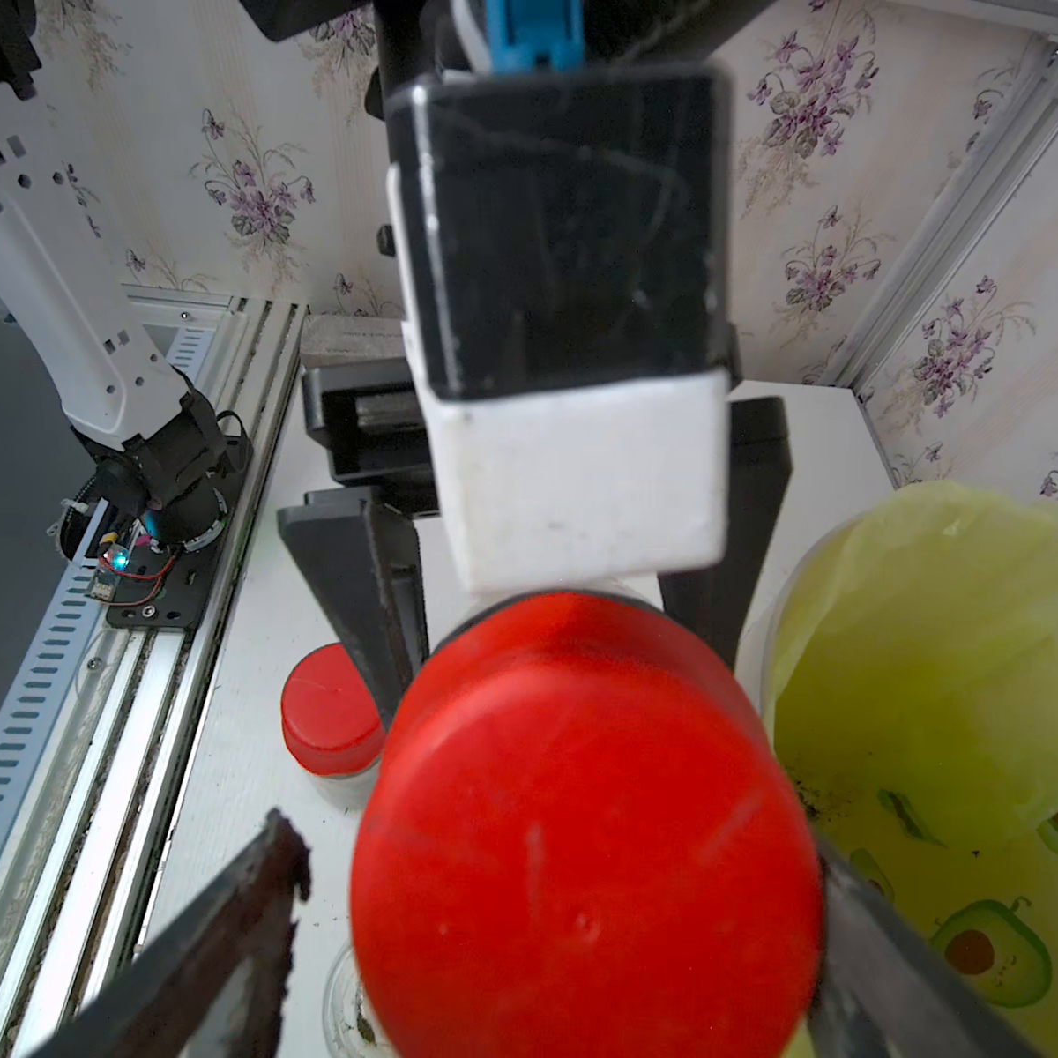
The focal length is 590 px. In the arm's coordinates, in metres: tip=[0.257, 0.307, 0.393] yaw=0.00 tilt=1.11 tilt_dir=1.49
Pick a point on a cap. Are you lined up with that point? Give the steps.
Cap: pixel (585, 853)
Where the gripper would land, going straight down: (536, 864)
Gap right in the image ≈ 0.001 m
Gap up in the image ≈ -0.003 m
Image right, in the arm's axes = (cos(yaw), sin(yaw)) = (cos(0.00), sin(0.00)) = (1.000, 0.000)
Image up, in the arm's axes = (-sin(yaw), cos(yaw)) = (0.000, 1.000)
Move = gap right × image right + gap up × image up = 0.001 × (1.000, 0.000) + (-0.003) × (0.000, 1.000) = (0.001, -0.003) m
New position = tip + move = (0.257, 0.307) + (0.001, -0.003) = (0.258, 0.304) m
Distance to move = √(0.001² + (-0.003)²) = 0.003 m
Lined up (within 0.02 m)? 0.003 < 0.02, so yes
